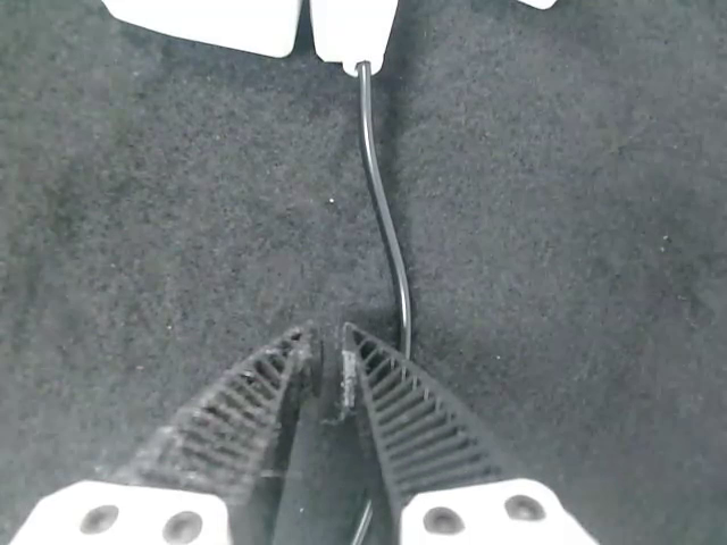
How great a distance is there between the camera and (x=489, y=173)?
15.7 centimetres

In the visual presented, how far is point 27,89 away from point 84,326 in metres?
0.071

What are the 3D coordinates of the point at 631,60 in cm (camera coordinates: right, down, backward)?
(8.6, -6.4, -16.3)

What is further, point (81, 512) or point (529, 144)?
point (529, 144)

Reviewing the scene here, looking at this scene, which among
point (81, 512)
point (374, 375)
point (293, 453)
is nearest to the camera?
point (81, 512)

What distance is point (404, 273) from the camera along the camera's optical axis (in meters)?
0.151

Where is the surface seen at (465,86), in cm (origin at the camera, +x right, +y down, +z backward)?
(3.3, -5.5, -15.9)

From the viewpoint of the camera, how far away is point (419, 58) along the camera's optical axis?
6.27 inches

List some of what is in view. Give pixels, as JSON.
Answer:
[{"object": "thin cord", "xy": [382, 206]}]

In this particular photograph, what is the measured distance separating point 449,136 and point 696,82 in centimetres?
8.2

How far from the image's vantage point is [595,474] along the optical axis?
5.90 inches

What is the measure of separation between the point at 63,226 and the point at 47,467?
0.217 feet

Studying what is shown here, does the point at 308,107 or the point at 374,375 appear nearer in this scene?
the point at 374,375

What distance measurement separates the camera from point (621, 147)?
161mm

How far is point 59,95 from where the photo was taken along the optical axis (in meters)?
0.150

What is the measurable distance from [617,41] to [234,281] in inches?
5.53

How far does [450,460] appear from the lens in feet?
0.283

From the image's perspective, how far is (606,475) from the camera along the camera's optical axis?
15.0 cm
